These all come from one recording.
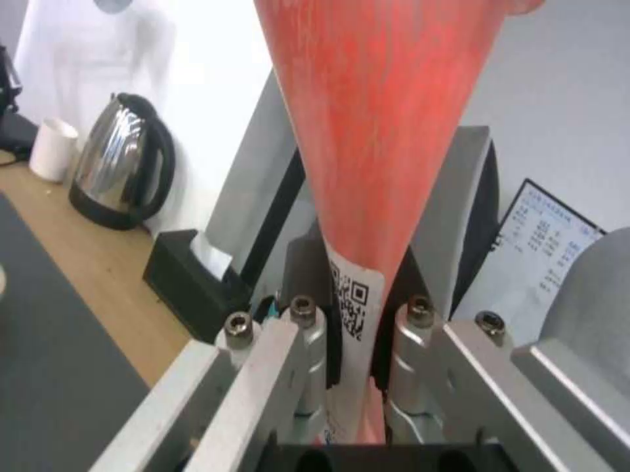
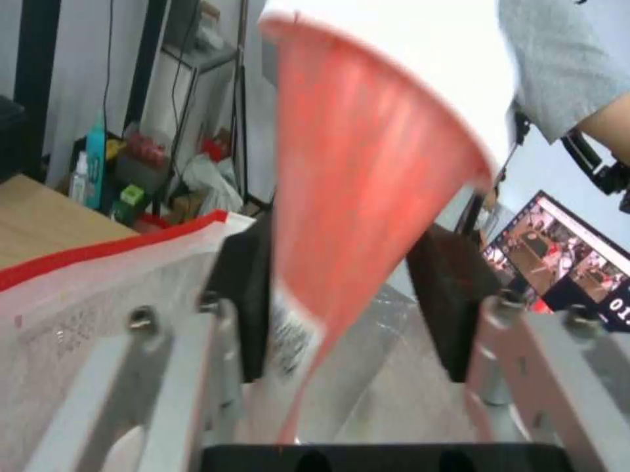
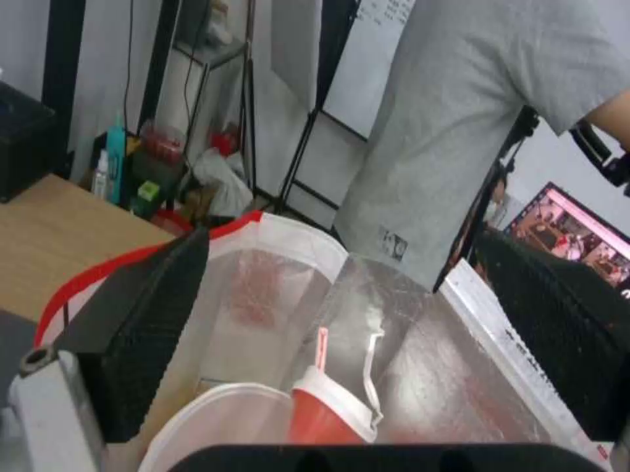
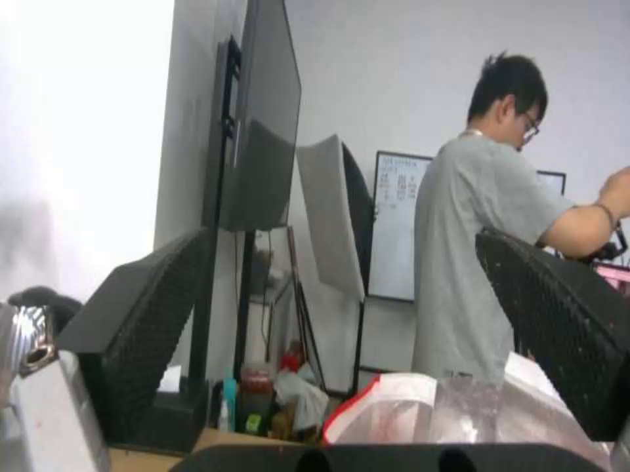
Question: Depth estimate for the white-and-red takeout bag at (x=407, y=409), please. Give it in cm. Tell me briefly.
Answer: Looks like 45 cm.

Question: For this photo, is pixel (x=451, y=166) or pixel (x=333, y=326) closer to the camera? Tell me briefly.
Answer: The nearer one is pixel (x=451, y=166).

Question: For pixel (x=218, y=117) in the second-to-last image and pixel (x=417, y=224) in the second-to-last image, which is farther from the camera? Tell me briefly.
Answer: Probably pixel (x=218, y=117) in the second-to-last image.

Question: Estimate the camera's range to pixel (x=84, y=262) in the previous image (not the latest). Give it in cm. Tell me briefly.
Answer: 52 cm or so.

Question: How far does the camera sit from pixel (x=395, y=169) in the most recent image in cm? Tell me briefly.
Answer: About 267 cm from the camera.

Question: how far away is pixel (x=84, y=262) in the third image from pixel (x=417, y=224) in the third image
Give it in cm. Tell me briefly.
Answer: Best guess: 69 cm.

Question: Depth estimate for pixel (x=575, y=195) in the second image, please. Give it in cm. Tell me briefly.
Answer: Its depth is about 239 cm.

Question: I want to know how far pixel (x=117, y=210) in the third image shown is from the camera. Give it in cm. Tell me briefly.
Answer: Roughly 64 cm from the viewpoint.

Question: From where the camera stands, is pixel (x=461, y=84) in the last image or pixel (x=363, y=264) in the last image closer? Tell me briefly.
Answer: Pixel (x=363, y=264) in the last image is closer to the camera.

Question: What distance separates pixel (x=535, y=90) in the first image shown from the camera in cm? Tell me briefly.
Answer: Roughly 235 cm.

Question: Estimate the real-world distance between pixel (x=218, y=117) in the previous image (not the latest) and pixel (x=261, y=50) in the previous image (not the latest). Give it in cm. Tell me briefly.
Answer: approx 61 cm

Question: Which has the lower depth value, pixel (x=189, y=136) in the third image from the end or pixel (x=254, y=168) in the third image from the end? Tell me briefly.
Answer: Pixel (x=189, y=136) in the third image from the end is in front.

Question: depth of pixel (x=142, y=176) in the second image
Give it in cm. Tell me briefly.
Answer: Somewhere near 106 cm.

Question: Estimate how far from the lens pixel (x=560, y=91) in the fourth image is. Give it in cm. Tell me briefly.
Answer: Roughly 278 cm from the viewpoint.

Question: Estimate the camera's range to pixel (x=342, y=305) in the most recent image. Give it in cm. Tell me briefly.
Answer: It's about 305 cm away.

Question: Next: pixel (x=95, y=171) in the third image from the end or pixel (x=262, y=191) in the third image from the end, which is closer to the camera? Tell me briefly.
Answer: Pixel (x=95, y=171) in the third image from the end, I think.

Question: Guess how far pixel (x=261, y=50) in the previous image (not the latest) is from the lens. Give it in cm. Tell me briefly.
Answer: 260 cm.

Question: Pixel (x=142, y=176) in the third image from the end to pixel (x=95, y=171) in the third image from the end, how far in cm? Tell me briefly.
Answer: Somewhere around 21 cm.

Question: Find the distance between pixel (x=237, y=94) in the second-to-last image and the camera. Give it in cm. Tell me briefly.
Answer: Around 265 cm.

